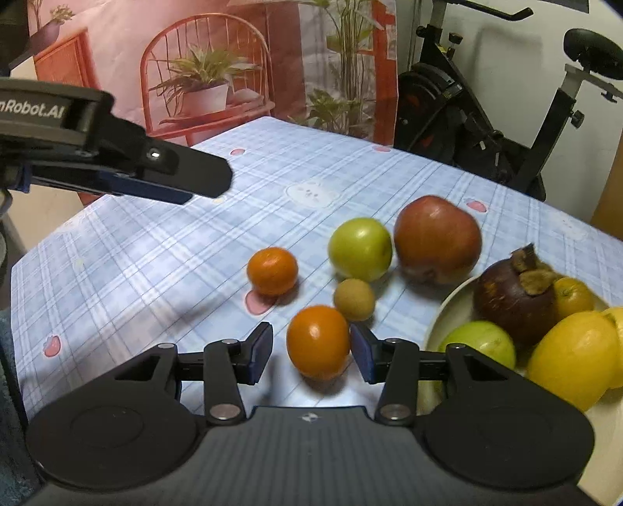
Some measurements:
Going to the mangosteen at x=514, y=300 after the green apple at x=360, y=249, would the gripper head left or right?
right

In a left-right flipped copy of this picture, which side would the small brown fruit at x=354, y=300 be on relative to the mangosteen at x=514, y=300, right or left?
right

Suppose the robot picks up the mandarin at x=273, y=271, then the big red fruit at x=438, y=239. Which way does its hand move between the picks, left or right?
right

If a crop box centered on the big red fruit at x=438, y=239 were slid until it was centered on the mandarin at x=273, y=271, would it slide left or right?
left

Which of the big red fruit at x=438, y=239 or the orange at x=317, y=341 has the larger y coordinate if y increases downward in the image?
the orange

